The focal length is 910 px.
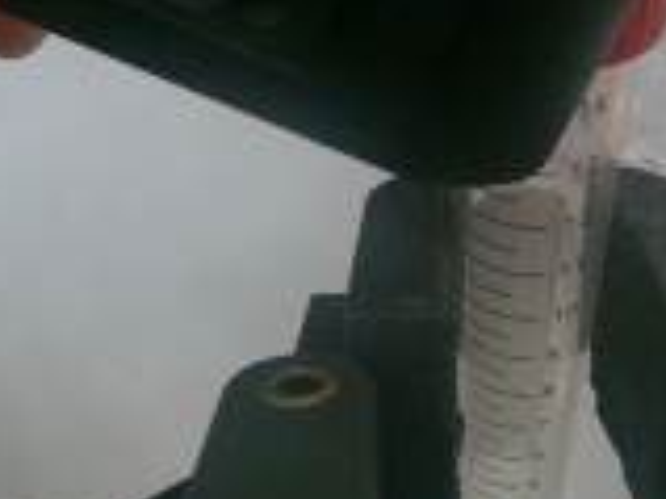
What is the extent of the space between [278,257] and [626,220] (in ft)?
0.643

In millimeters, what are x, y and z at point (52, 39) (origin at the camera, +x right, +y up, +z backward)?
(-111, 84, -385)

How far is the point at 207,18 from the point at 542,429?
5.4 cm

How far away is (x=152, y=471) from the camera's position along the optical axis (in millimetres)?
225

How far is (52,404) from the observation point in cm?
24.5

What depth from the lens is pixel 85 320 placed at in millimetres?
266

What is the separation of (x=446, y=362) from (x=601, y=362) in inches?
0.97

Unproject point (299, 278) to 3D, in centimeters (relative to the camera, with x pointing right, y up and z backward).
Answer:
(-0.9, -0.8, -26.7)

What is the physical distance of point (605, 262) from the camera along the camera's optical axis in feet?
0.283

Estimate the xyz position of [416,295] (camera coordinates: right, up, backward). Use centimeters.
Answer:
(0.7, -0.4, -7.5)

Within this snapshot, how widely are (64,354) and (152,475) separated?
51 millimetres

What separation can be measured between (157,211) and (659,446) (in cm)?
23.8

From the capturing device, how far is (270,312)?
10.18 inches

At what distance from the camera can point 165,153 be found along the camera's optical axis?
320mm

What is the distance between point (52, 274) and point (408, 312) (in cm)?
22.7

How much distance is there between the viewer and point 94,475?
8.95 inches

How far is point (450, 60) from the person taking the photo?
0.191 ft

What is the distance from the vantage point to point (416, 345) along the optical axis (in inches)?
2.85
